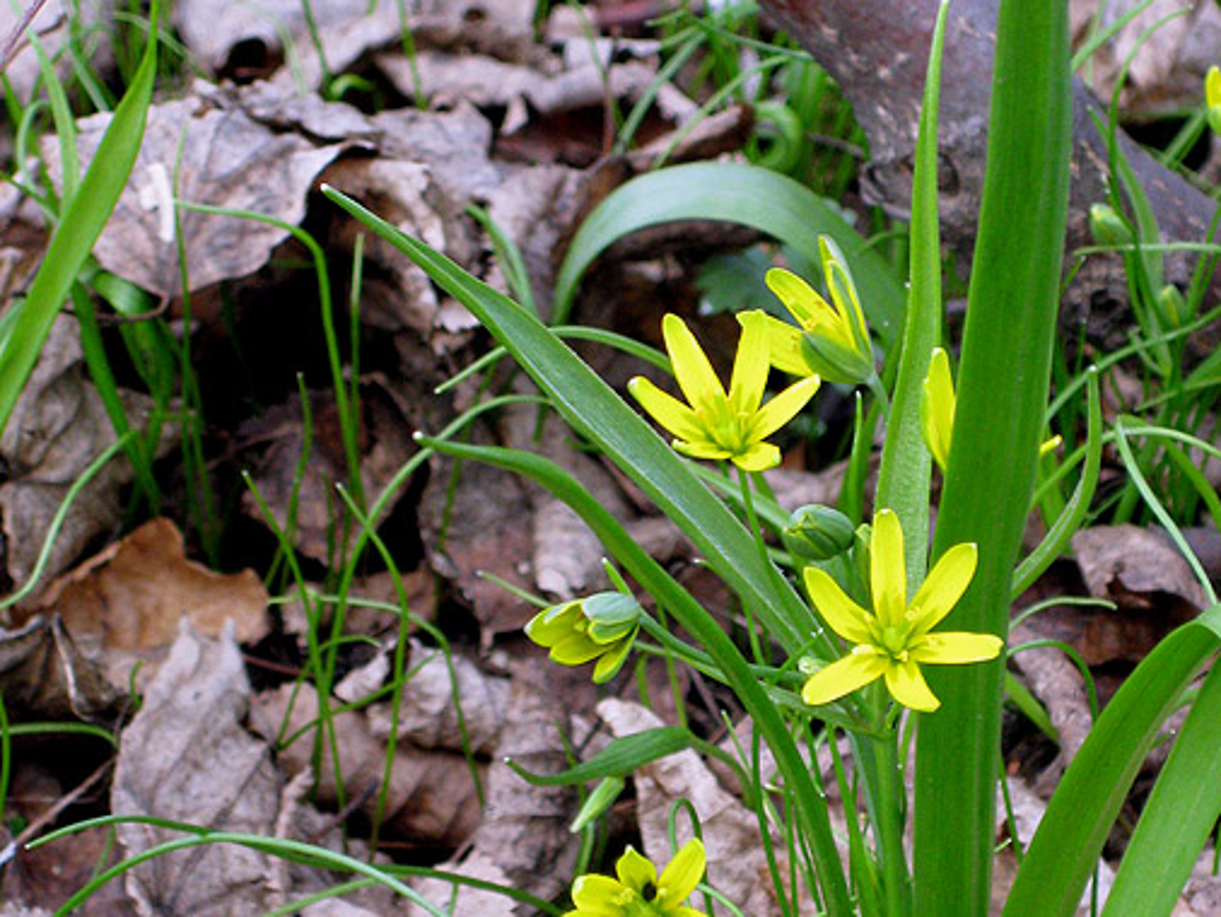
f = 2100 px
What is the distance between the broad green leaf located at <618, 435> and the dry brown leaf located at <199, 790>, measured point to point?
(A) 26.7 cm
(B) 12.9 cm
(B) 12.9 cm

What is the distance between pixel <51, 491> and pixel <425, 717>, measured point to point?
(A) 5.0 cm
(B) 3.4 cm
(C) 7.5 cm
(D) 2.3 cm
(C) 7.5 cm

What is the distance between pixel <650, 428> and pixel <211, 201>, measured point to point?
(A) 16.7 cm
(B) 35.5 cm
(A) 16.7 cm

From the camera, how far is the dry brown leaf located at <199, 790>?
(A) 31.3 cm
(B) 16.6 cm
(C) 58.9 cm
(A) 31.3 cm

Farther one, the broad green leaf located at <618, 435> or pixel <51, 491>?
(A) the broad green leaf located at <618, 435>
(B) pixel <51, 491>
(B) pixel <51, 491>

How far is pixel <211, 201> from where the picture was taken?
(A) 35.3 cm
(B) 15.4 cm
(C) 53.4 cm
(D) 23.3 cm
(A) 35.3 cm

